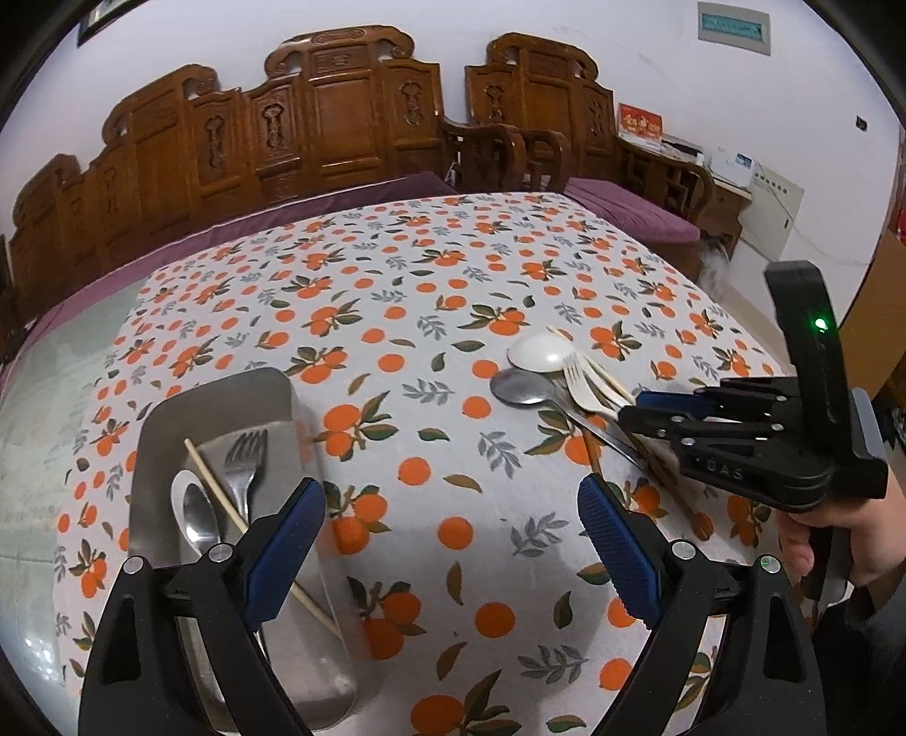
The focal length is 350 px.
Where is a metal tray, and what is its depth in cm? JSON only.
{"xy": [215, 412], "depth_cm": 20.9}
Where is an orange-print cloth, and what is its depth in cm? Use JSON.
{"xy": [391, 312], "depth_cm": 33.4}
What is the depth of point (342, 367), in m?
0.280
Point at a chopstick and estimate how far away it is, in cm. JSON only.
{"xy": [221, 496], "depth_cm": 18.2}
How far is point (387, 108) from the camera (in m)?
0.911
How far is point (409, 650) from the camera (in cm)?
14.3
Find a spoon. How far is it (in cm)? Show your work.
Position in the image: (542, 351)
Edges: (507, 352), (572, 352)
Size in pixels = 572 - 507 = 65 px
Actual size ~ 5.5 cm
Depth = focal length * actual size / size in pixels = 350 * 5.5 / 65 = 29.6 cm
